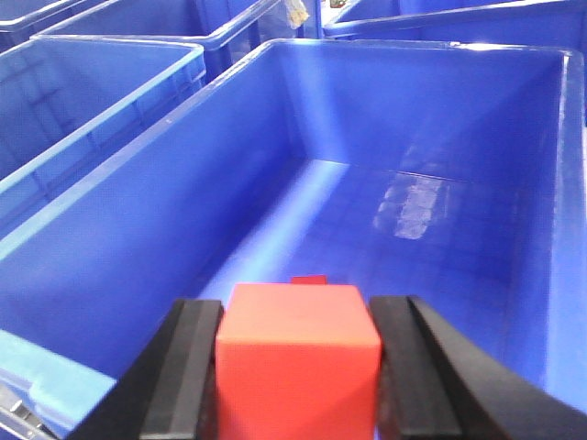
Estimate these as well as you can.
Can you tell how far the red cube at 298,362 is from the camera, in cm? 9.1
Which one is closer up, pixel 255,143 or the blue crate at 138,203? blue crate at 138,203
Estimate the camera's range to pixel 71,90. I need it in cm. 72.4
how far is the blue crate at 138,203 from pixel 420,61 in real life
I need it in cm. 35.0
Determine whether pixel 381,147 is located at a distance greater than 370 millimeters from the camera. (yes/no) yes
